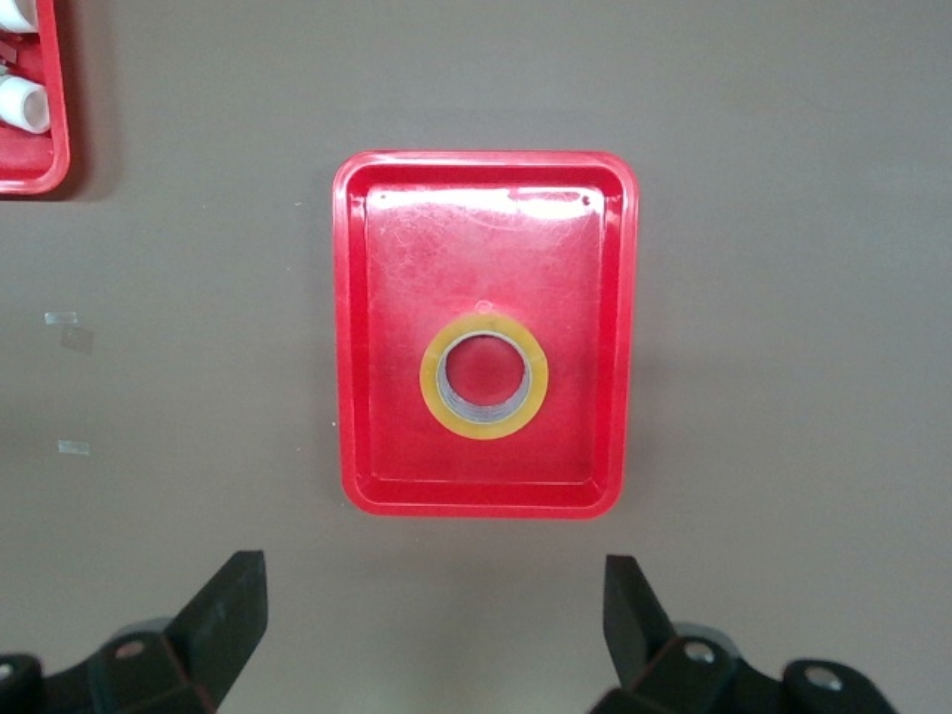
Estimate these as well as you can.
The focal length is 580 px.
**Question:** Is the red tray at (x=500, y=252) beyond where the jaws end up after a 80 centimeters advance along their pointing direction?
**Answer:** no

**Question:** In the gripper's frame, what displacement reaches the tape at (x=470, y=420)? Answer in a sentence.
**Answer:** In gripper coordinates, the offset from the fingertips to the tape at (x=470, y=420) is 0.6 centimeters right, 3.4 centimeters down and 34.3 centimeters forward.

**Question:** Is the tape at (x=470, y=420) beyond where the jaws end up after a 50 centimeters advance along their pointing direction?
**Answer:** no

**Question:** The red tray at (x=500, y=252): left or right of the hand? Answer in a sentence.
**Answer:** The side of the gripper that the red tray at (x=500, y=252) is on is the right.

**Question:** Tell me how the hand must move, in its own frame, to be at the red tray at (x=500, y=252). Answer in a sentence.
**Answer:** In the end effector's frame, the offset from the fingertips to the red tray at (x=500, y=252) is 3.4 centimeters right, 11.5 centimeters up and 38.4 centimeters forward.

